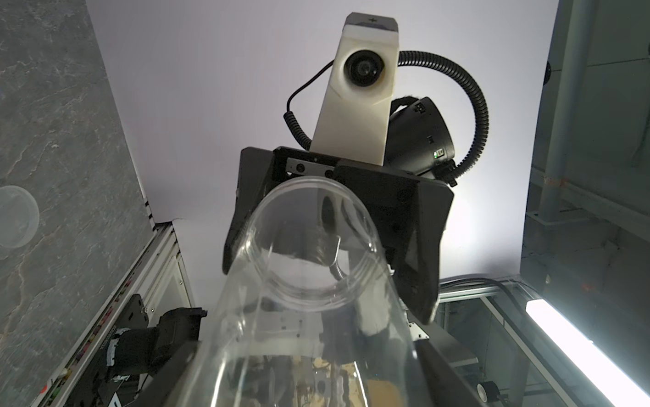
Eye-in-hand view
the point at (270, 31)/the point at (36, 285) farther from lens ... the point at (270, 31)
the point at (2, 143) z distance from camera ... 30.1cm
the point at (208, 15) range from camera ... 55.1cm
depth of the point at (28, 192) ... 33.2cm
